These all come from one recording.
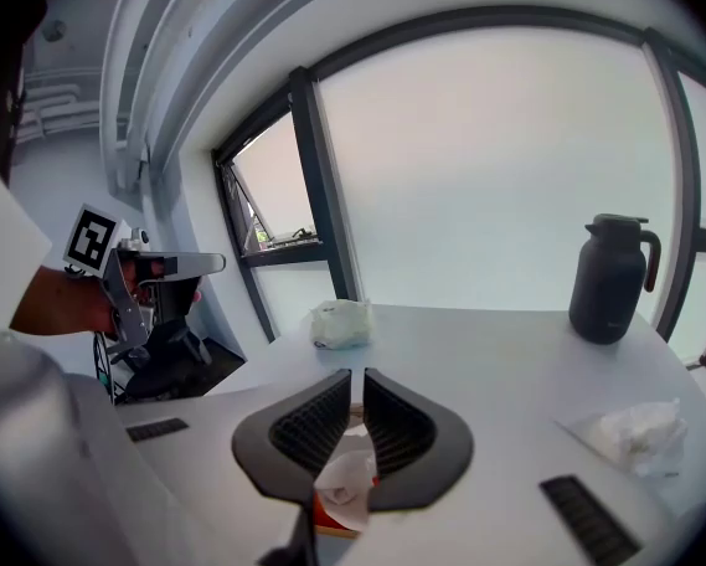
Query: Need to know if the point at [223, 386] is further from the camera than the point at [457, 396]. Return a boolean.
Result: true
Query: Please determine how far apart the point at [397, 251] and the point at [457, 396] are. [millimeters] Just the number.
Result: 645
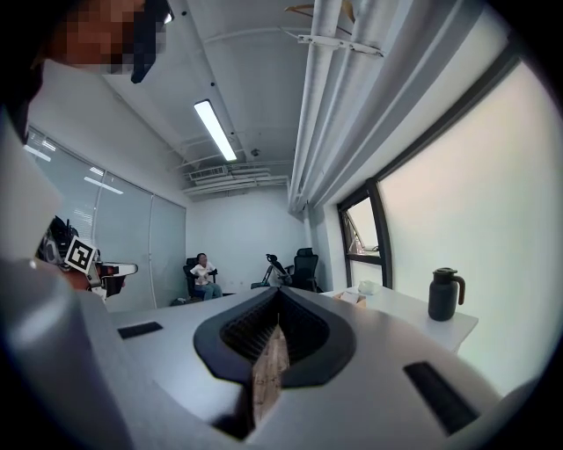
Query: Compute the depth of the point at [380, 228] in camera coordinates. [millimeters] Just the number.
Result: 1175
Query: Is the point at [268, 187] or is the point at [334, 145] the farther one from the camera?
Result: point at [268, 187]
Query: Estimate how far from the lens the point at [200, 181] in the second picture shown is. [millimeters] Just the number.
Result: 2838
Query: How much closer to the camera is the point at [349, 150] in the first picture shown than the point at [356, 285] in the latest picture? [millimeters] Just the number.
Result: 1139
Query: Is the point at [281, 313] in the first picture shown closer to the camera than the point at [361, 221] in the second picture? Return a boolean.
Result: true
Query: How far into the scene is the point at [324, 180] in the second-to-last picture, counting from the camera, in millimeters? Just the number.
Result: 745
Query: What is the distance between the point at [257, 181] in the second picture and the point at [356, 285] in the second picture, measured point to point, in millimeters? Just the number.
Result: 2911
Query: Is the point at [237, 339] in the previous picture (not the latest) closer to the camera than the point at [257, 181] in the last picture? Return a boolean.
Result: true
